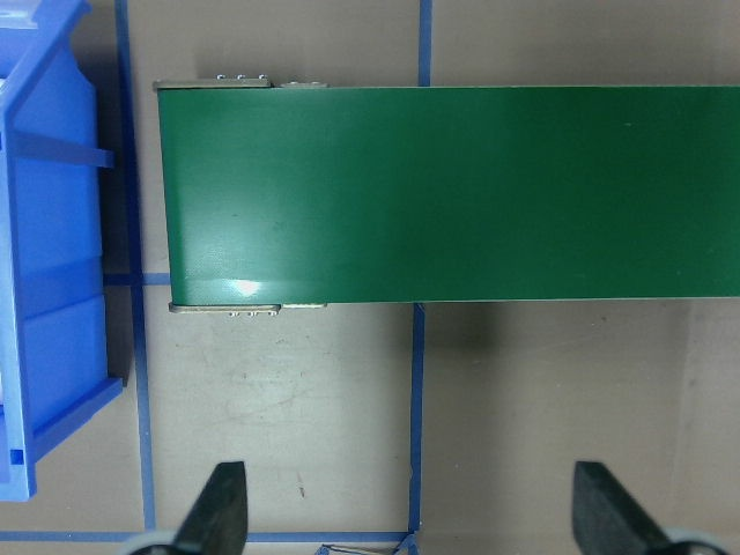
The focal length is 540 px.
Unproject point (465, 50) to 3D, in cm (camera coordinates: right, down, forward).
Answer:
(7.4, -18.4, 43.0)

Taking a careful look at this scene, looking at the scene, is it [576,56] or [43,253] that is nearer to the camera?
[43,253]

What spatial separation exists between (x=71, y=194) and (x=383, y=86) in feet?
0.821

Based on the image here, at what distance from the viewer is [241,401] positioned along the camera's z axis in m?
0.471

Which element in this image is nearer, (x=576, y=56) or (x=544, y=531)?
(x=576, y=56)

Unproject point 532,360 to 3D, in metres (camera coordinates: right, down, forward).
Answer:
(0.140, 0.071, 0.470)

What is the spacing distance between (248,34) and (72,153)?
16.2cm

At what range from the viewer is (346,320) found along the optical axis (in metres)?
0.462

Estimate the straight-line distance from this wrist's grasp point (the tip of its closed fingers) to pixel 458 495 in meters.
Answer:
0.362

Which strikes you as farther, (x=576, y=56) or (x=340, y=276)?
(x=576, y=56)

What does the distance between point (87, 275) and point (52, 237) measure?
5.8 centimetres

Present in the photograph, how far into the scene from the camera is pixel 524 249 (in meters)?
0.386

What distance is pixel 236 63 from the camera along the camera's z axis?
1.404ft

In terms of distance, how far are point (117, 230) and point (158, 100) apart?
133 millimetres

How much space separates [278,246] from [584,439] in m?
0.323

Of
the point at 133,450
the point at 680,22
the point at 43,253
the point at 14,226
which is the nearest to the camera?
the point at 14,226

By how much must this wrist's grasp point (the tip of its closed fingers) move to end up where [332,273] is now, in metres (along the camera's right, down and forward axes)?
(-0.042, -0.062, 0.226)

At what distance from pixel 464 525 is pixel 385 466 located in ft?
0.306

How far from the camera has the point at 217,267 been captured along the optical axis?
0.383m

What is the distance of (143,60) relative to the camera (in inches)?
16.79

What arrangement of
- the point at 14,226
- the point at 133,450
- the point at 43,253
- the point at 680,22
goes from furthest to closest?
the point at 133,450, the point at 680,22, the point at 43,253, the point at 14,226

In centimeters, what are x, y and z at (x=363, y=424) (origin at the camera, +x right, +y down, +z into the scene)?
(-0.8, 12.9, 47.6)

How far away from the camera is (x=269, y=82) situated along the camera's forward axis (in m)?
0.368

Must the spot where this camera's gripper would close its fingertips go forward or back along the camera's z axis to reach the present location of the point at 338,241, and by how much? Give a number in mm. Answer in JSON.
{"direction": "forward", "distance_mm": 223}

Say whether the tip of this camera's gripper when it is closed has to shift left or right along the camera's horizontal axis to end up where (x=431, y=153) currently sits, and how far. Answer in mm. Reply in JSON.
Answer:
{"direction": "right", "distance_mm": 29}

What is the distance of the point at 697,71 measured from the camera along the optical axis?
43.6 cm

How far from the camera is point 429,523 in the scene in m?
0.491
